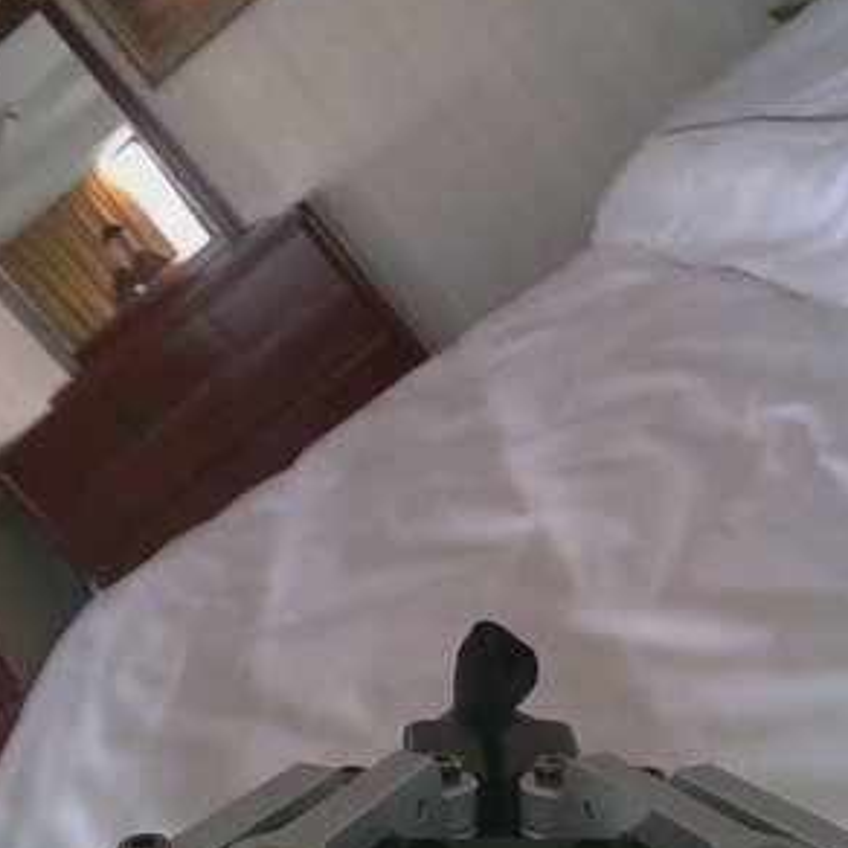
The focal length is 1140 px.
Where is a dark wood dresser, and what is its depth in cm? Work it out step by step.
Position in the image: (193, 399)
Endpoints: (42, 515), (360, 271)
Apparent size = √((360 − 42)² + (515 − 271)²) = 401 px
True size ≈ 112.5 cm
Distance = focal length × true size / apparent size = 1140 × 112.5 / 401 = 319.8 cm
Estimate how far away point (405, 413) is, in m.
1.388
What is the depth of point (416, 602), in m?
0.863
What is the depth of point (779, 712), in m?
0.500
